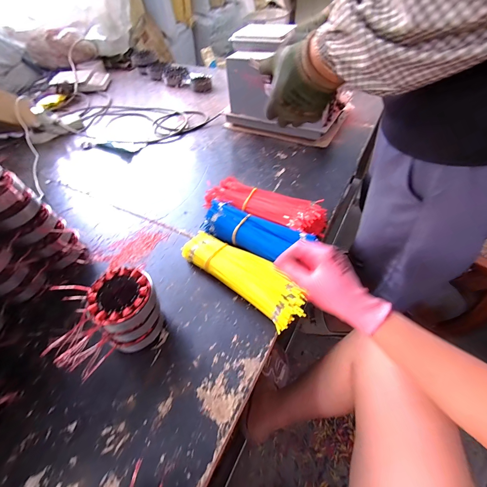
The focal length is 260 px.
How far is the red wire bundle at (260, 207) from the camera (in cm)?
57.2
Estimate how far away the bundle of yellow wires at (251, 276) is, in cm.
47.5
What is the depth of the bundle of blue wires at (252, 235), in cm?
52.5
